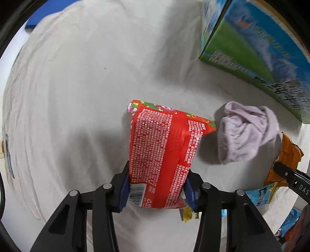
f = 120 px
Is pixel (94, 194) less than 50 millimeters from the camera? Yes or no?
no

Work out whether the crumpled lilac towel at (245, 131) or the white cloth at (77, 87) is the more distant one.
the white cloth

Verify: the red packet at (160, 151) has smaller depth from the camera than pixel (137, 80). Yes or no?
yes

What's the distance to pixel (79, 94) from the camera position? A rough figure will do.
approximately 13 centimeters

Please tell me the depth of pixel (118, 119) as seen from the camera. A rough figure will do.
approximately 13 centimeters

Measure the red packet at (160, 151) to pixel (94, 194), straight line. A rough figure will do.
approximately 5 centimeters

